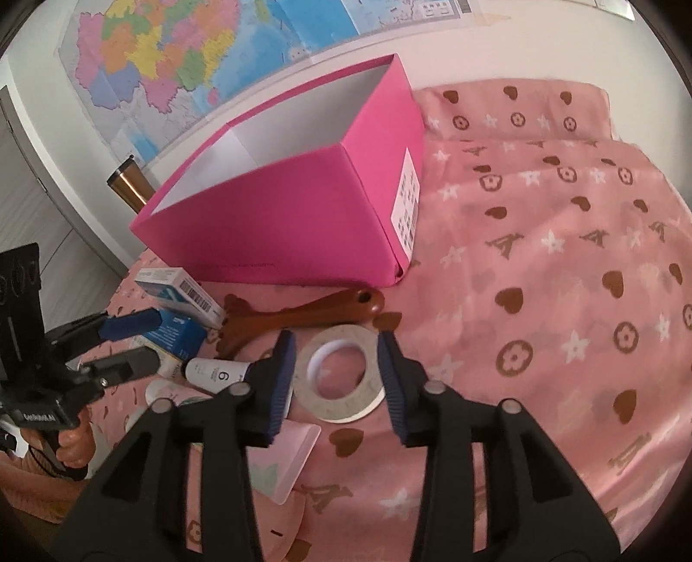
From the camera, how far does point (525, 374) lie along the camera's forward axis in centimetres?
10.1

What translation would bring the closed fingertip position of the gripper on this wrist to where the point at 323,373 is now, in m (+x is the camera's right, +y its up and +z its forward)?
(-0.008, -0.026, 0.025)

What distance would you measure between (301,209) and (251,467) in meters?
0.143

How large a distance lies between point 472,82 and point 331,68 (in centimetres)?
18.7

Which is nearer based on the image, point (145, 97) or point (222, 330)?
point (222, 330)

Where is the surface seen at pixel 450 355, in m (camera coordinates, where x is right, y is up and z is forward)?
(0.061, -0.045, 0.128)

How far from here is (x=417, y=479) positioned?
9.1 centimetres

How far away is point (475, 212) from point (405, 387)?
15.6cm

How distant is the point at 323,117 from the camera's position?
0.319 m

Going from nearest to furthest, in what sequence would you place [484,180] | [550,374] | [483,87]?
1. [550,374]
2. [484,180]
3. [483,87]

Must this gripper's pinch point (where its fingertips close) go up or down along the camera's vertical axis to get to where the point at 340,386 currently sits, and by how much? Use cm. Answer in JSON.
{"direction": "down", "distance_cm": 3.0}

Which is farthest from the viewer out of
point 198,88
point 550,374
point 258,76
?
point 198,88

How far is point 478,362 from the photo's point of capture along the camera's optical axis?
0.118 metres

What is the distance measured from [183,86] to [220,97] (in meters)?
0.095

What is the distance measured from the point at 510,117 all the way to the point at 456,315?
0.274 metres

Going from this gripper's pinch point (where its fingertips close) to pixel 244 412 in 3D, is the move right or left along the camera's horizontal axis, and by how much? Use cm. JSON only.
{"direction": "left", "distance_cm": 2.9}

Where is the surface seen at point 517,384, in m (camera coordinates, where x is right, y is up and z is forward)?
(0.090, -0.056, 0.099)

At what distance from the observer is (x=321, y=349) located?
0.516ft

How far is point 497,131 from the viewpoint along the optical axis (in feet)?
0.820

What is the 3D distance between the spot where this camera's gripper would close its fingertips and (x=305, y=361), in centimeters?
3.7

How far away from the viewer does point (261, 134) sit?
0.367 meters

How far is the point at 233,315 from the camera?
0.209 metres

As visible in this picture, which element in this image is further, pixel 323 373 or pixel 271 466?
pixel 323 373

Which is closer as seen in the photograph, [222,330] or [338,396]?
[338,396]

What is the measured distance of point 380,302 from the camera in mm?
162

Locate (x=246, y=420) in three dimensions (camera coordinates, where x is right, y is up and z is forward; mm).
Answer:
(-27, -44, 67)

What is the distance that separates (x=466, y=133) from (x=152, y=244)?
39.8 cm
